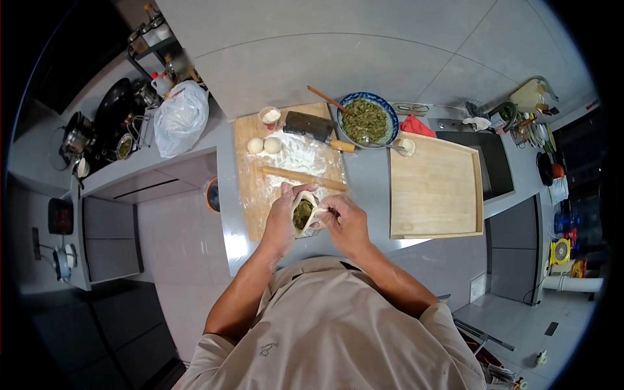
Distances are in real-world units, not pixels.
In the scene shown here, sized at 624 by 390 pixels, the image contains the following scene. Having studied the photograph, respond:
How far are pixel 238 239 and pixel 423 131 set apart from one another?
2.737ft

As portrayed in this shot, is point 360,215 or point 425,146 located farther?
point 425,146

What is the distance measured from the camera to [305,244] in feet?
2.140

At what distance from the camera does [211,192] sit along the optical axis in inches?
44.54

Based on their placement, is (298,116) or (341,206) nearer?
(341,206)

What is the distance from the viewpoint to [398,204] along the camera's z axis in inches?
26.45

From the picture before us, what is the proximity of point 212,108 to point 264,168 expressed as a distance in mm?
372

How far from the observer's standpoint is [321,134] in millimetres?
671

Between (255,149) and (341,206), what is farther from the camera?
(255,149)

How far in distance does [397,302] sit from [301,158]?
1.714 feet

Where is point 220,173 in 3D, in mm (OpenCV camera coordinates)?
(-331, -87, 672)

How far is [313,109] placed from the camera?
27.19 inches

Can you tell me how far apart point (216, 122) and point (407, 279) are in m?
0.818

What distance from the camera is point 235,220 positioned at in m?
0.658

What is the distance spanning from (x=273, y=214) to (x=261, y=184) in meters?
0.345

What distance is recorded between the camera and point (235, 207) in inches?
26.18

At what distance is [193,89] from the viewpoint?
1.923ft

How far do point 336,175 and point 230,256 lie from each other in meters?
0.458

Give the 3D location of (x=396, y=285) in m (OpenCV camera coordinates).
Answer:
(0.170, 0.178, 0.347)

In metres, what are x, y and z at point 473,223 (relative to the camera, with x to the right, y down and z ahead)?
(0.736, 0.118, 0.679)

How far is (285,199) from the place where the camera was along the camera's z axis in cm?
33.0
